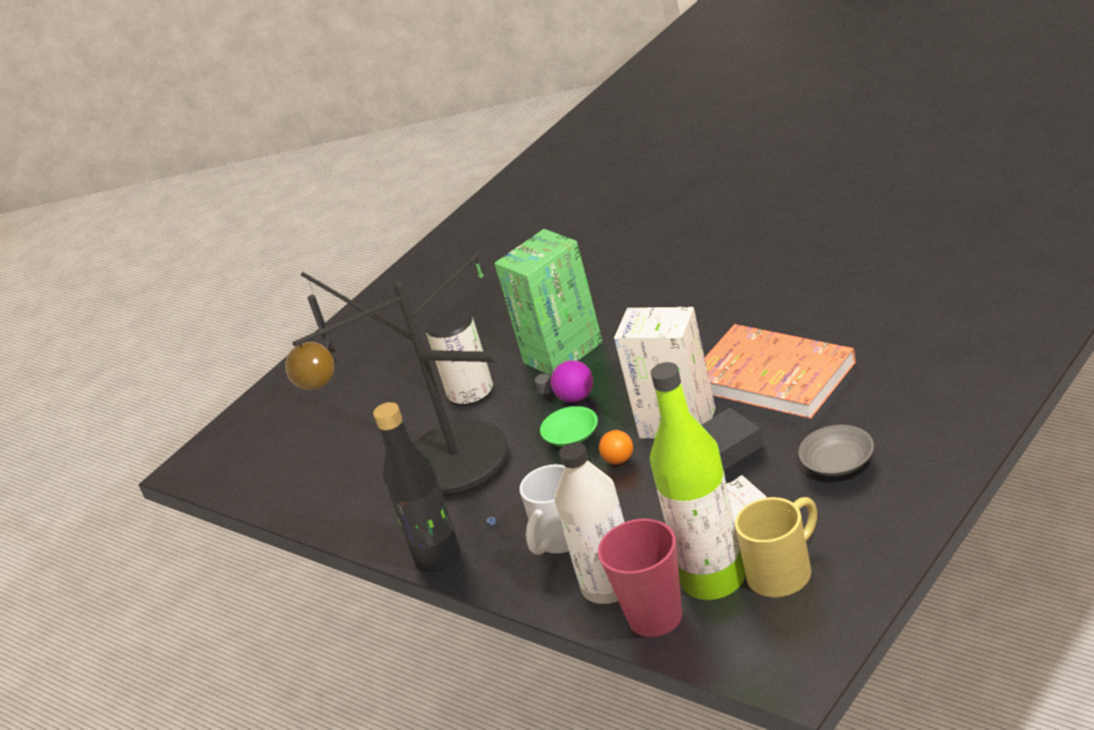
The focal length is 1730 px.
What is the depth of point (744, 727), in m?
2.750
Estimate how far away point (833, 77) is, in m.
2.906
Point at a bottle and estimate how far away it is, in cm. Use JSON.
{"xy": [415, 495], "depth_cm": 204.7}
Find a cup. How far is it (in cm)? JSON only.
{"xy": [647, 587], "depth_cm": 188.5}
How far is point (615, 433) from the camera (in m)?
2.186
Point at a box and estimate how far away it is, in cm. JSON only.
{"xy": [654, 346], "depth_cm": 213.5}
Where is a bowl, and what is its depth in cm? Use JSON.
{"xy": [568, 426], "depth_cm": 228.6}
